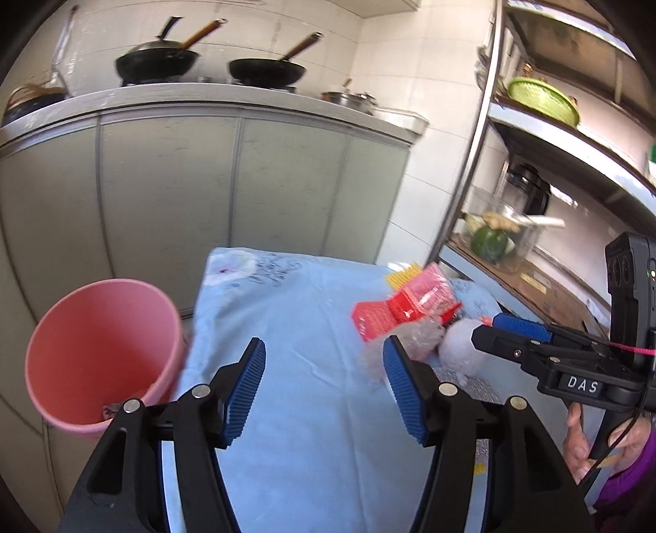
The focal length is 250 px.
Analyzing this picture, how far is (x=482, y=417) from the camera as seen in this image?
6.2 centimetres

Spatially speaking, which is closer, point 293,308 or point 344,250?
point 293,308

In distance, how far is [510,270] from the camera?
0.52 metres

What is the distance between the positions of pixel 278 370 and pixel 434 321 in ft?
0.54

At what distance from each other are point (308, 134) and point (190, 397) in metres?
0.81

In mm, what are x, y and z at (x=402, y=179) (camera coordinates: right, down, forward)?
(355, -466, 1089)

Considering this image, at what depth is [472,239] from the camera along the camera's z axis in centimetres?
54.3

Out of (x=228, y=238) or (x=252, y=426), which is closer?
(x=252, y=426)

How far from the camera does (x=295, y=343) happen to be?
0.28 m

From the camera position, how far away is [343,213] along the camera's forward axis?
998 mm

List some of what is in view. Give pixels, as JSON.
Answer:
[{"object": "pink bin", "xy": [103, 353]}]

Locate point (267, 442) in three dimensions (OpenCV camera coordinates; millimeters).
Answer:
(-49, 135, 174)

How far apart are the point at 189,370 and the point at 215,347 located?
0.04 metres

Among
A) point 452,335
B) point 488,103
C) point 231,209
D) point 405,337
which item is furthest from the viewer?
point 231,209

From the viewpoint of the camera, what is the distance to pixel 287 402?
212 mm

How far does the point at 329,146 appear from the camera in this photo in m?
0.78

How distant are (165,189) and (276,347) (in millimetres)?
564

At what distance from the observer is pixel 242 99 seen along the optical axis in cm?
51.4
